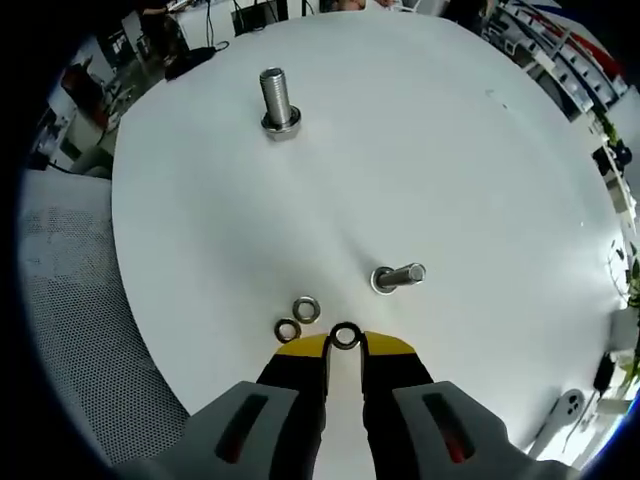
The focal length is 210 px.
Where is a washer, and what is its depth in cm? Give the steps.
Location: (305, 300)
Edge pixels: (292, 310), (320, 310)
Span in pixels = 320 - 292 = 28 px
Physical span ≈ 1.9 cm
Depth = focal length · physical span / span in pixels = 210 · 1.9 / 28 = 14.2 cm
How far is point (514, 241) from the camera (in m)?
0.157
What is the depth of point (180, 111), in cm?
18.3
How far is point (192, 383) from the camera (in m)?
0.116
